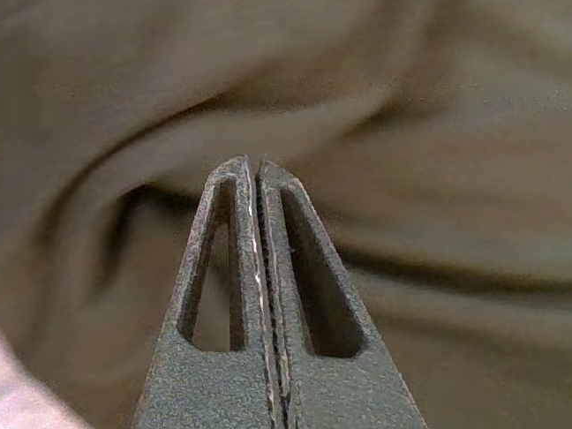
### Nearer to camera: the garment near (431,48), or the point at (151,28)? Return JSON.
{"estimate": "point at (151,28)"}

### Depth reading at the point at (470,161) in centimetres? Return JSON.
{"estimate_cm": 19.4}

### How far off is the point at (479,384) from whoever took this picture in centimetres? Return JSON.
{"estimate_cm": 20.2}

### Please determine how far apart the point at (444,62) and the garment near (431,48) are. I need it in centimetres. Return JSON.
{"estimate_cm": 0.6}

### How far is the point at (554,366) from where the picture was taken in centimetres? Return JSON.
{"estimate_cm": 20.3}

